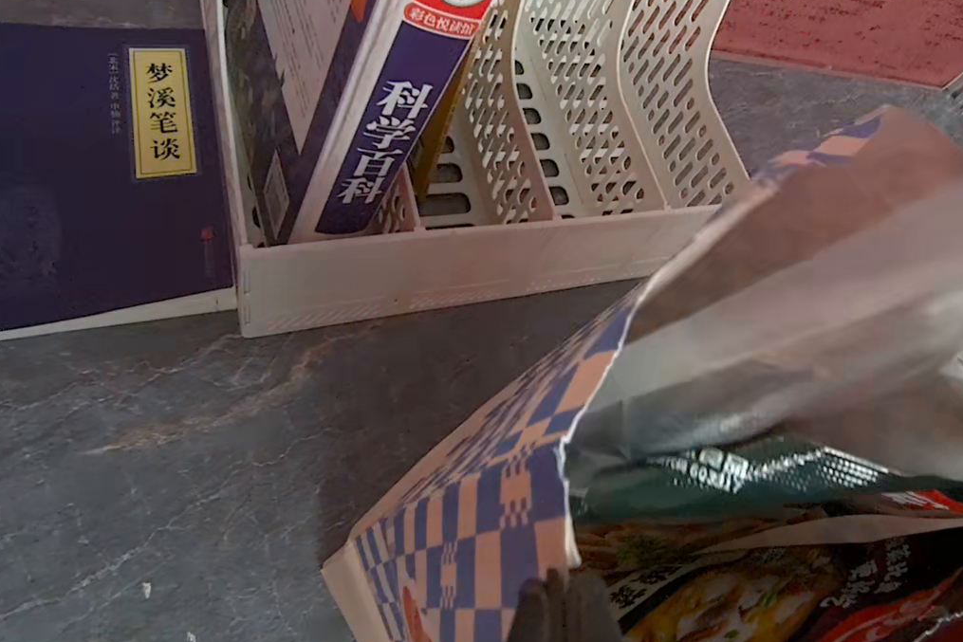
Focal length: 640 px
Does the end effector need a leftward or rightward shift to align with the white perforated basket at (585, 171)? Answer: Right, judging by the image.
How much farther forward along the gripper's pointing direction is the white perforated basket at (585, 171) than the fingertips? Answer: About 41.2 cm, forward only.
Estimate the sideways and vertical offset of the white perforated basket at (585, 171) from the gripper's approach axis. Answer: Move 1.8 cm to the right and 8.9 cm down.
